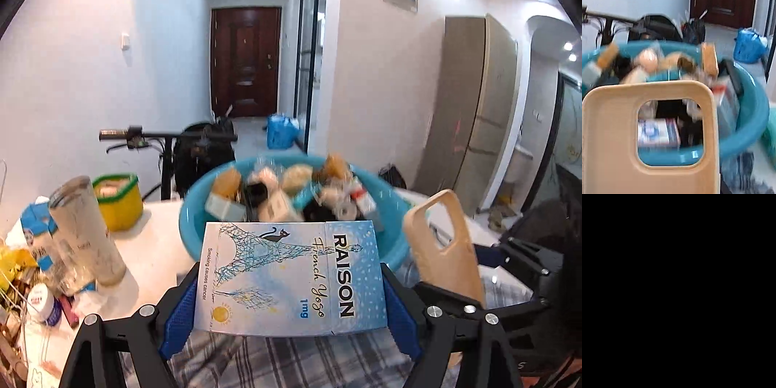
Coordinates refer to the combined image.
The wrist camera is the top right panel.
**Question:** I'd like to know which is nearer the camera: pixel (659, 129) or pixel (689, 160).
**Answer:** pixel (689, 160)

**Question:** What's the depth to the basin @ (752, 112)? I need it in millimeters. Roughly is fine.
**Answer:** 271 mm

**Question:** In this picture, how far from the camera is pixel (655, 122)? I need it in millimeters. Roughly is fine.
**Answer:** 301 mm

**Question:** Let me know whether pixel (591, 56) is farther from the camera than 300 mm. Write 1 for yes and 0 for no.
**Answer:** 1

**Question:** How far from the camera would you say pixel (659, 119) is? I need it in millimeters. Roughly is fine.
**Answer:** 321 mm

